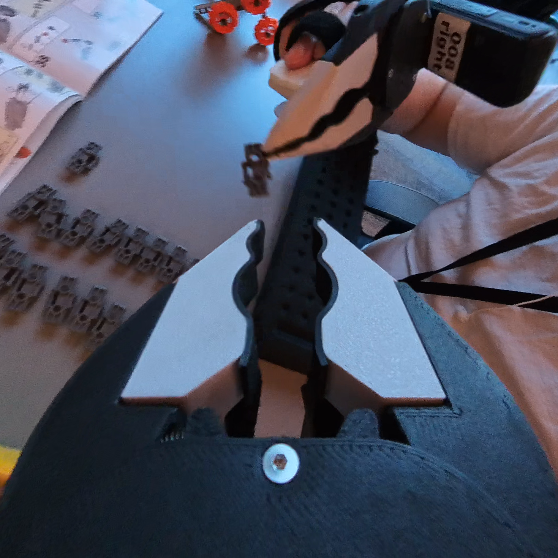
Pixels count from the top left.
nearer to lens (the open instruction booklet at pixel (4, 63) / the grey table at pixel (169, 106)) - the open instruction booklet
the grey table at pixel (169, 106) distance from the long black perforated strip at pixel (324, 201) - 20.8 centimetres
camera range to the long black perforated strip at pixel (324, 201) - 36.8 centimetres
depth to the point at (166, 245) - 29.3 centimetres
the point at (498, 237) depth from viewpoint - 31.8 centimetres
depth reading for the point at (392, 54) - 18.9 centimetres
